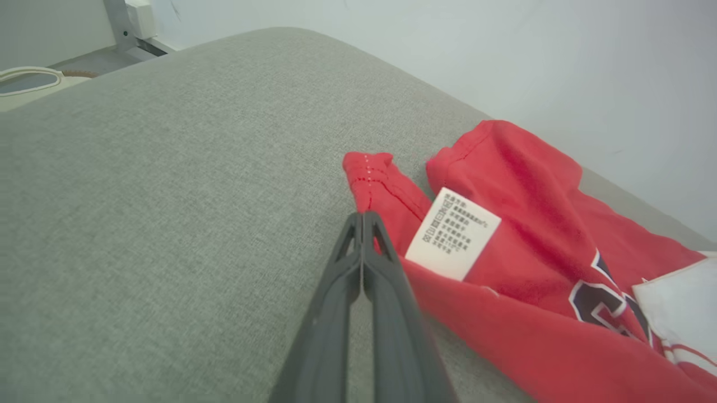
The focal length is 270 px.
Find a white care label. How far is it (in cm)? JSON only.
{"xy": [453, 234], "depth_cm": 11.3}
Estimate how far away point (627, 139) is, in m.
0.457
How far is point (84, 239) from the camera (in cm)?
14.2
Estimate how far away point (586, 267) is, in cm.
18.3
